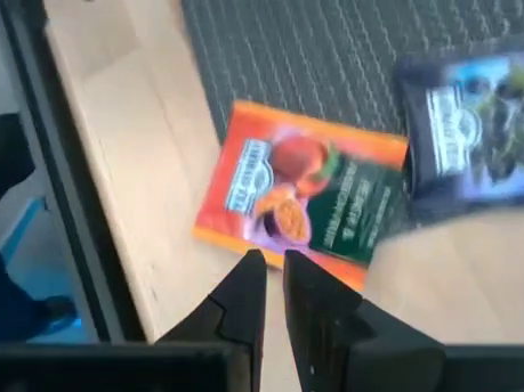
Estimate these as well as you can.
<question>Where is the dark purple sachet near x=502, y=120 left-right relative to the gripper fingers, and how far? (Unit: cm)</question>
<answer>Right 9 cm.</answer>
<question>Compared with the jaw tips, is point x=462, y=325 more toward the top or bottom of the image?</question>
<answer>Bottom.</answer>
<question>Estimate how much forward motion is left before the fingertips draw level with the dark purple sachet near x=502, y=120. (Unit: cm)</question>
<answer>5 cm.</answer>
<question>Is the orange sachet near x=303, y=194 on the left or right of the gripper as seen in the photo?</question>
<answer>Right.</answer>
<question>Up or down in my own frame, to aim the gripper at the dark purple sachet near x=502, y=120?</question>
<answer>Up.</answer>
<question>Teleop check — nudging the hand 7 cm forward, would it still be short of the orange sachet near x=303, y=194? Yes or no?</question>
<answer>No.</answer>
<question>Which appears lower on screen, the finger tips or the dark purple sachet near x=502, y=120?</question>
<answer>The finger tips.</answer>
